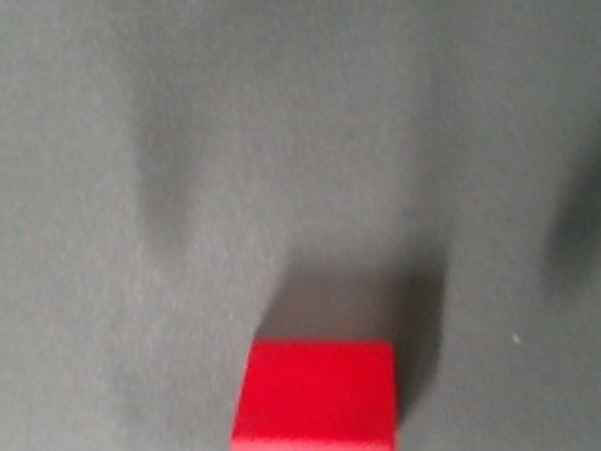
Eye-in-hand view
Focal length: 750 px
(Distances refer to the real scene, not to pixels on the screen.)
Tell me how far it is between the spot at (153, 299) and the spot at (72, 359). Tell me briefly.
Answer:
Approximately 3.2 cm.
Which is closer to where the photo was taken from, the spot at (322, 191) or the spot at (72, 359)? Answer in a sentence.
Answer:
The spot at (322, 191) is nearer.
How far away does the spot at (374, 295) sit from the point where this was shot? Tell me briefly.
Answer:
Roughly 17.9 cm from the viewpoint.
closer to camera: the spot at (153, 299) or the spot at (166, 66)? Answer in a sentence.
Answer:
The spot at (166, 66) is nearer the lens.
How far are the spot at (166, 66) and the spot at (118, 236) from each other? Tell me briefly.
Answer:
~4.4 cm
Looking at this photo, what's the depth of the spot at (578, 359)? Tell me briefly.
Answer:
18.3 cm from the camera.
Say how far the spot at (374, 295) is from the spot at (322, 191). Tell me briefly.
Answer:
3.0 cm or so.
